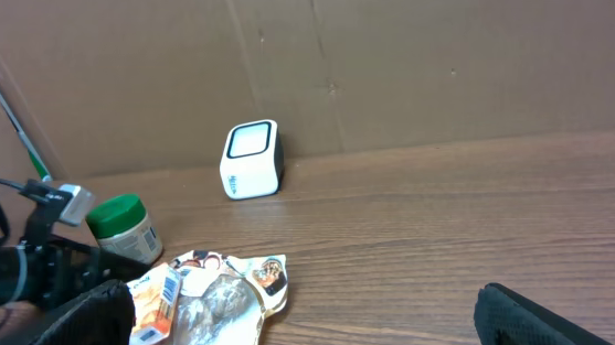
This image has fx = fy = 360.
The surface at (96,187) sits 31.3 inches from the camera.
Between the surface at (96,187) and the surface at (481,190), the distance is 30.4 inches.
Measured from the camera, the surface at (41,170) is 38.2 inches away.
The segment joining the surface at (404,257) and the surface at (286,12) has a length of 16.4 inches.
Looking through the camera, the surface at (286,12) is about 22.3 inches away.
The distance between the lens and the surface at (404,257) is 14.5 inches.
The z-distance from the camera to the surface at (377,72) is 22.3 inches.
